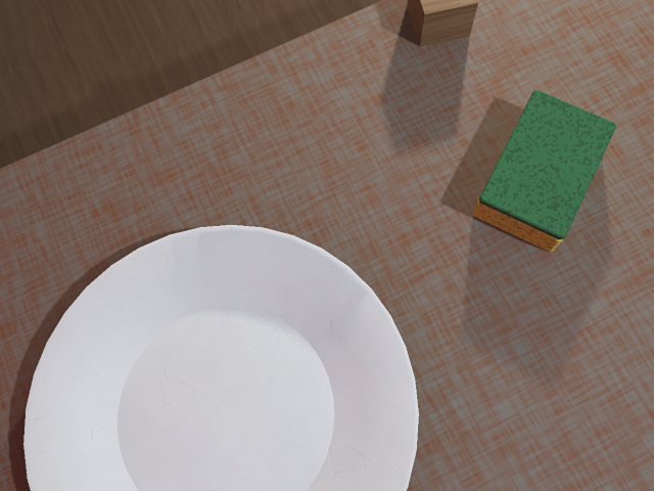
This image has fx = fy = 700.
Is it the case that the point at <56, 355> is closer to the camera than the point at <369, 0>?
Answer:
Yes.
How far back from the lens is the sponge at <545, 171>?
Answer:
45.5 cm.
Estimate the distance between the camera and the point at <379, 446>.
Answer:
42.2 cm.
Tell me how far it is between the point at <369, 0> and the sponge at <545, 171>.
Answer:
100.1 cm.
the depth at the point at <222, 240>?
Answer:
46.2 cm.
Need depth of the point at <356, 374> from the camera.
Answer:
44.1 cm.
If I'm looking through this camera, how far away is the point at <250, 283>?
Answer:
46.3 cm.
